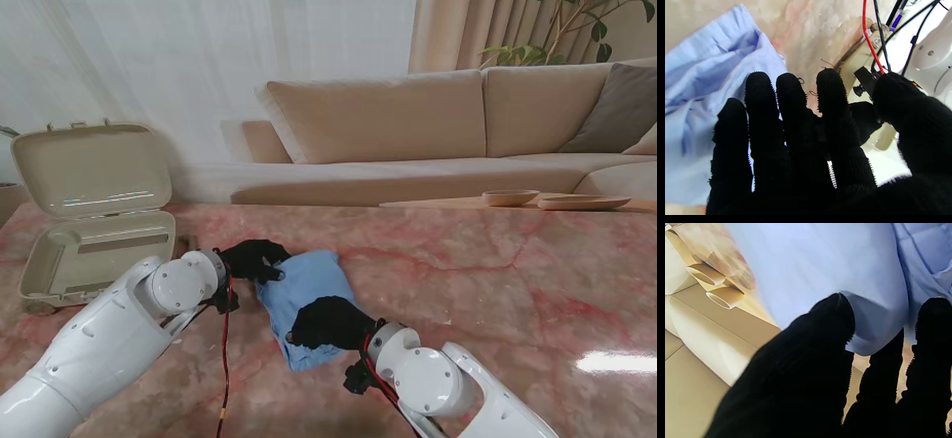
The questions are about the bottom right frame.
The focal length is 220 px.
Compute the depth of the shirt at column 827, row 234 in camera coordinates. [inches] 4.8
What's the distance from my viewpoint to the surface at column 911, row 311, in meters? 0.125
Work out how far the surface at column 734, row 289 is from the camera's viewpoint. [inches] 26.0
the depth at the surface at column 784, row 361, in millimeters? 68
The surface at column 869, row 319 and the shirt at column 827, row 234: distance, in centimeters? 5.3
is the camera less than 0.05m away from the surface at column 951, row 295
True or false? false
